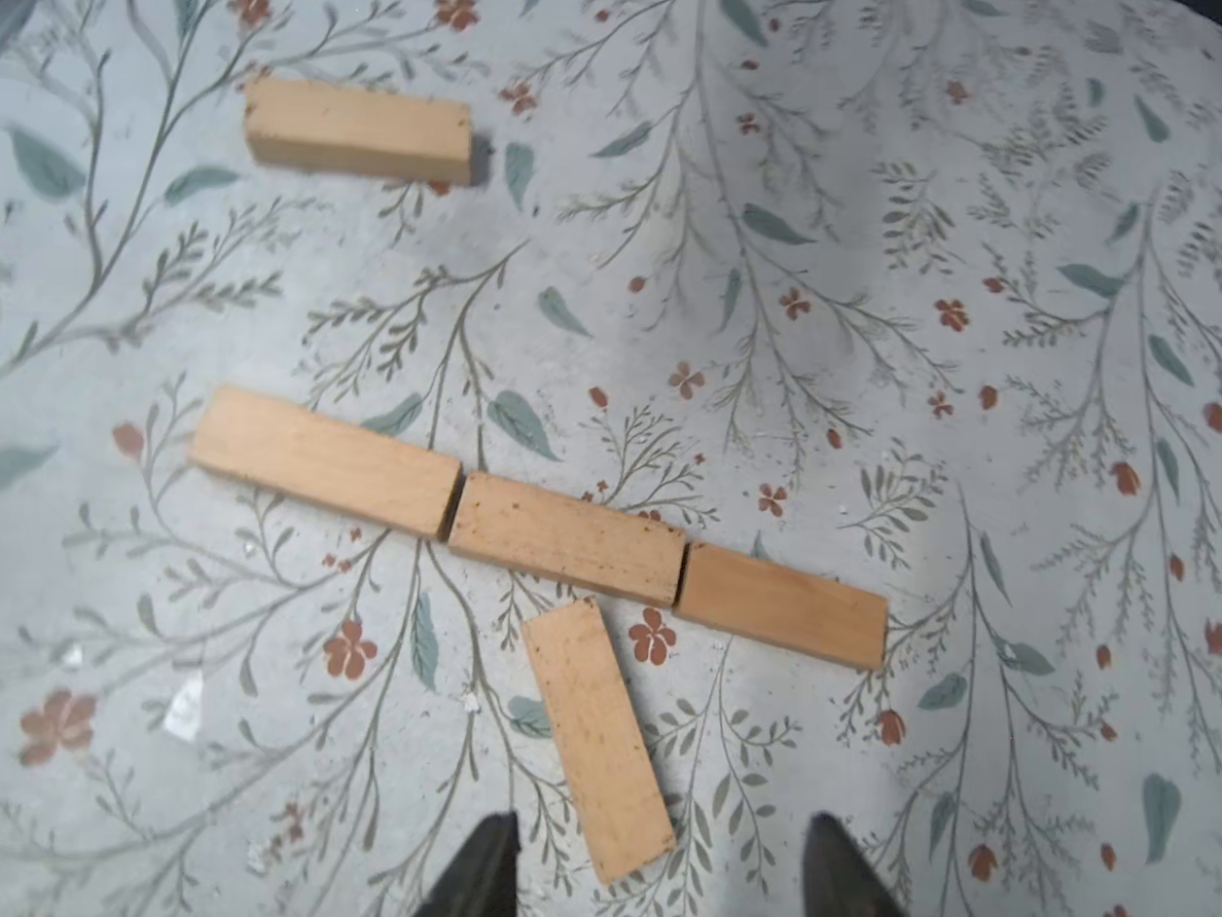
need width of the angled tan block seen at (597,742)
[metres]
0.025 metres
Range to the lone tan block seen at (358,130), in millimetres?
240 millimetres
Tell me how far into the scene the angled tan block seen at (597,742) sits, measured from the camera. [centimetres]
20.1 centimetres
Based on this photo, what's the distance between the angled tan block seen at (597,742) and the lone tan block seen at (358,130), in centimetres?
21.8 centimetres
